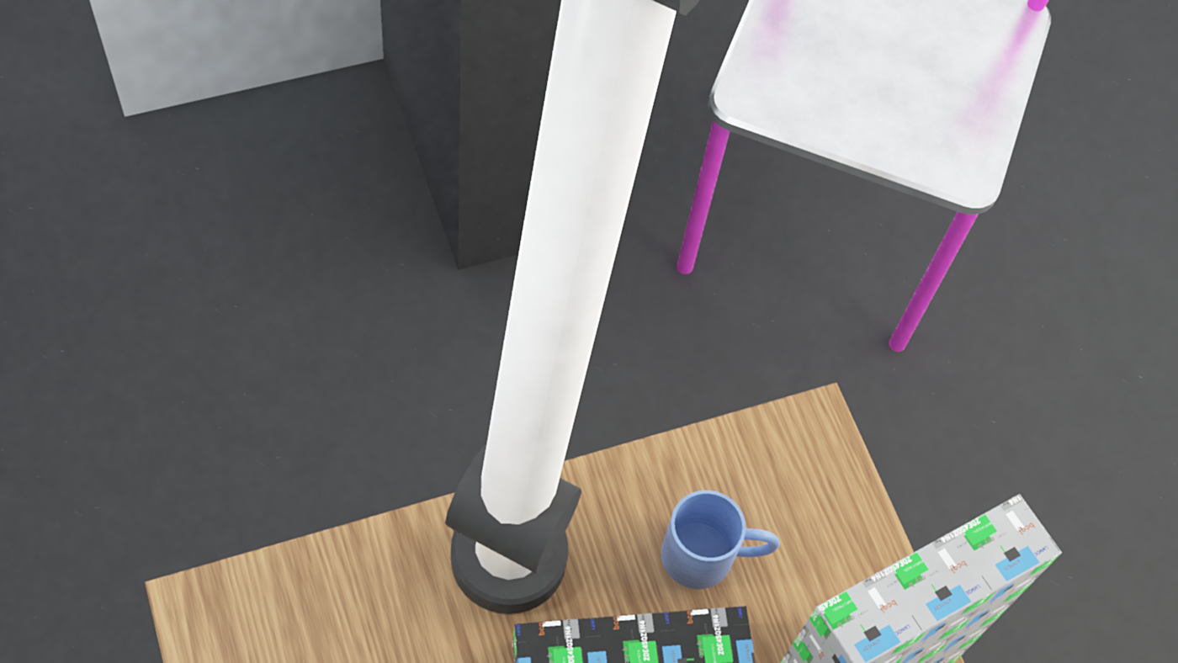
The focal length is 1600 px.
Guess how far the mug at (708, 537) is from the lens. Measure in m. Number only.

1.52

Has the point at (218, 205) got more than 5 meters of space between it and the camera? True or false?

False.

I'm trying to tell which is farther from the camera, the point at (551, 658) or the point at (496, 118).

point at (496, 118)

